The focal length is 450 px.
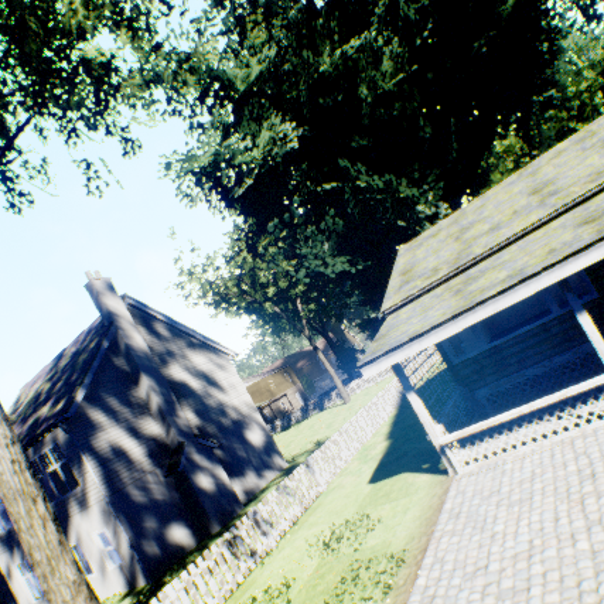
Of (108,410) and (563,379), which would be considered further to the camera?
(108,410)

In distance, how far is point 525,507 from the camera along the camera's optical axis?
7487mm

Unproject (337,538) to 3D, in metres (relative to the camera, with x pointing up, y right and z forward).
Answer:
(-5.77, 0.86, 10.34)

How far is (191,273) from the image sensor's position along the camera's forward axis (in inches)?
1640

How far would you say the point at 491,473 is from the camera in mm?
9575

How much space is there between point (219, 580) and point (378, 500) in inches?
178

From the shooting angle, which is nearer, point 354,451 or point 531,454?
point 531,454

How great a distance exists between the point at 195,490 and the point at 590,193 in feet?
55.8

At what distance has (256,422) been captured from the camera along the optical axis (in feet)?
79.7

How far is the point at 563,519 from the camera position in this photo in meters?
6.57

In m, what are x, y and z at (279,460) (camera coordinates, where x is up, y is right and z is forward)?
(-8.84, -1.26, 24.04)

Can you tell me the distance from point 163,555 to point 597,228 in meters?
17.2

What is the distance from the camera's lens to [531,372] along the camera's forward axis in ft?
42.0

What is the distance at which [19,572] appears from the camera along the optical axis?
19728 mm

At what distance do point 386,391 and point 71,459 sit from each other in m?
15.2

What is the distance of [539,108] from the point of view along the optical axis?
48419 mm

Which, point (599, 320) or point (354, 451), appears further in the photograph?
point (354, 451)

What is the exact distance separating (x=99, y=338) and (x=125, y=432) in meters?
4.24

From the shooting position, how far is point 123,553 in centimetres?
1593

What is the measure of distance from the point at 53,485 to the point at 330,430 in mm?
16503

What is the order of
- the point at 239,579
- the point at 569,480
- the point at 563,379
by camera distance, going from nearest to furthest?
the point at 569,480 → the point at 239,579 → the point at 563,379

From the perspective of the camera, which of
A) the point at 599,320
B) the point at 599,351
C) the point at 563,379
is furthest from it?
the point at 563,379

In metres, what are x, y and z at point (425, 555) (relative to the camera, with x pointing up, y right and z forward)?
(-4.57, 2.21, 7.61)
